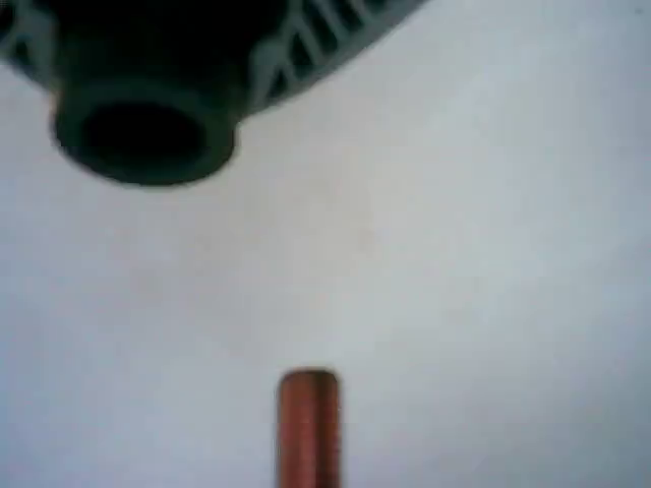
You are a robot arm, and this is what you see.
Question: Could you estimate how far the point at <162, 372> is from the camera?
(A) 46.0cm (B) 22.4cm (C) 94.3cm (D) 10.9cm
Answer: (B) 22.4cm

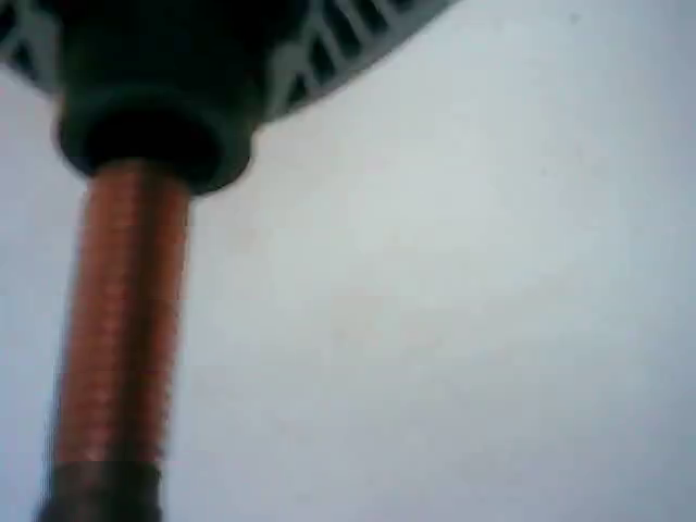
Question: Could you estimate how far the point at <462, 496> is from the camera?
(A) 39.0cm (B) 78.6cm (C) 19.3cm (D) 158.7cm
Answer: (C) 19.3cm

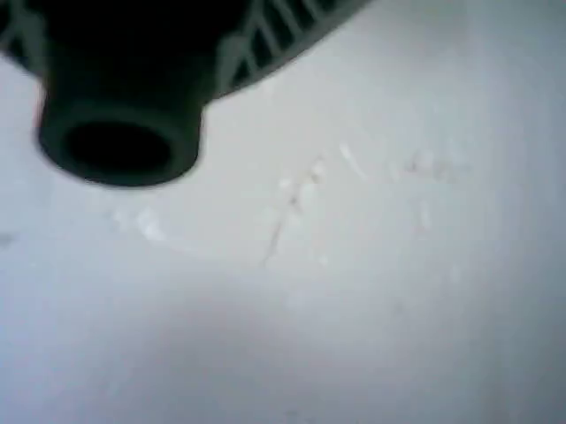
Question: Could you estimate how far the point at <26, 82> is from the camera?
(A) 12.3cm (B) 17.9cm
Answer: (B) 17.9cm

